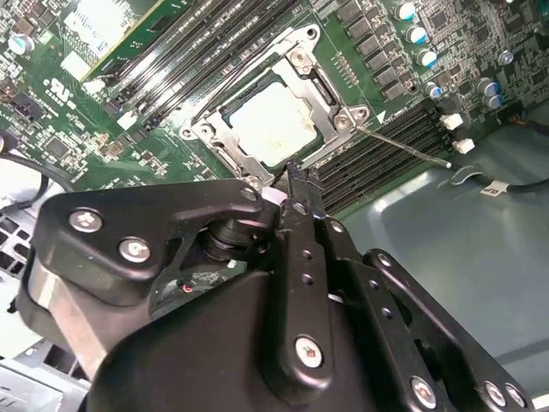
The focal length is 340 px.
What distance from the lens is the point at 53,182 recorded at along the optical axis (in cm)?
24.8

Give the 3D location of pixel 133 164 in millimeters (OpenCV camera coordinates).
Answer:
(-93, -27, 226)

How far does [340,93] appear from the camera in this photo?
0.201 metres

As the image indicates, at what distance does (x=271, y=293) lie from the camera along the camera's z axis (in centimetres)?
7.9

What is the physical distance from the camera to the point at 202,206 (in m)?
0.095

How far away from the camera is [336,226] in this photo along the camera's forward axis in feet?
0.424

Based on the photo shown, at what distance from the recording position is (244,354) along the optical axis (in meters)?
0.064

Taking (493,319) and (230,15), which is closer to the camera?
(493,319)

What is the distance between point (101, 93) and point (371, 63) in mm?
156

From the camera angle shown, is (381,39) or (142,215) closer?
(142,215)

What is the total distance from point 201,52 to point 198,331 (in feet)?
0.538

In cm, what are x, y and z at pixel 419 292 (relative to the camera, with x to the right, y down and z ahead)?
(4.6, 2.8, 10.7)

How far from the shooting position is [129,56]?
0.173m

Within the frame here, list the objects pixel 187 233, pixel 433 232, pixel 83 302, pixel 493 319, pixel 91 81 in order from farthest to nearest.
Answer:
1. pixel 433 232
2. pixel 91 81
3. pixel 493 319
4. pixel 187 233
5. pixel 83 302

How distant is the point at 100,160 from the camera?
0.224 m

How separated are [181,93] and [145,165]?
58mm

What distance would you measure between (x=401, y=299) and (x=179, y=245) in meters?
0.069

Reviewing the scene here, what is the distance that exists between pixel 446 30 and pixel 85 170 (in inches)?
9.29

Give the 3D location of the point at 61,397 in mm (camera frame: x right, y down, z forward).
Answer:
(-150, 137, 238)

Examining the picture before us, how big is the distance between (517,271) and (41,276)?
0.183 metres

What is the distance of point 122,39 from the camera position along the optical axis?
152 millimetres

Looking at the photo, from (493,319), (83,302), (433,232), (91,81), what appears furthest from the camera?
(433,232)

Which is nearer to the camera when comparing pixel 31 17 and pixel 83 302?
pixel 83 302
